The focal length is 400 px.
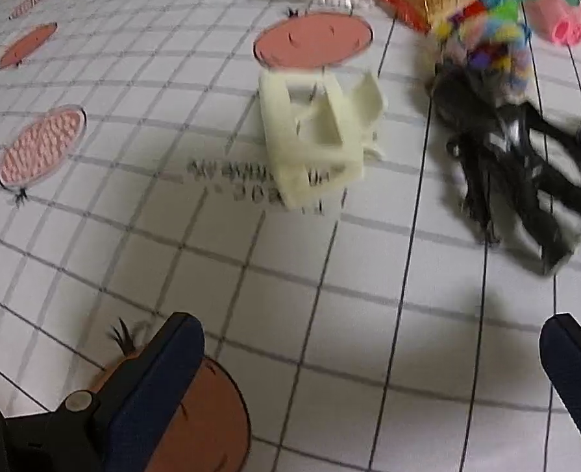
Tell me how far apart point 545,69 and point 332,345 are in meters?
0.191

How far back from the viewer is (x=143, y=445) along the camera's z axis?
0.075 metres

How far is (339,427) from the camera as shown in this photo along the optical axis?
11.8cm

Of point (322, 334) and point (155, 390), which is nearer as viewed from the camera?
point (155, 390)

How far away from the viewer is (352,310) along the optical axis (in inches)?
5.34

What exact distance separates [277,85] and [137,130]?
89 millimetres

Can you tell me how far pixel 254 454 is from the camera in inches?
4.63

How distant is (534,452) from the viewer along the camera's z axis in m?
0.100

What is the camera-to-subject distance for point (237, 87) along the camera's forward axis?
0.200m

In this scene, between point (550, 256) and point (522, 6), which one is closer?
point (550, 256)

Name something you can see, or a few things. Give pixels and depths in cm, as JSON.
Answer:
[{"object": "pink plastic tube-shaped toy", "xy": [556, 15], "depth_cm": 17.6}]

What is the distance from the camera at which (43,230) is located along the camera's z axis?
175 millimetres

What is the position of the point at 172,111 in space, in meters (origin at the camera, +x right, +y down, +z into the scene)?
(-0.065, -0.064, 0.199)

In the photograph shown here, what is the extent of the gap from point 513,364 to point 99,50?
31.1 centimetres

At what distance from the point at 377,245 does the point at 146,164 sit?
0.116m

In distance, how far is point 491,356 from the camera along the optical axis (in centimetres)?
11.9

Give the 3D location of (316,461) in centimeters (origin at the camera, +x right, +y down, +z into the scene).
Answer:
(0.5, 7.3, 11.4)

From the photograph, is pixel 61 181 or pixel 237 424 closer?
pixel 237 424
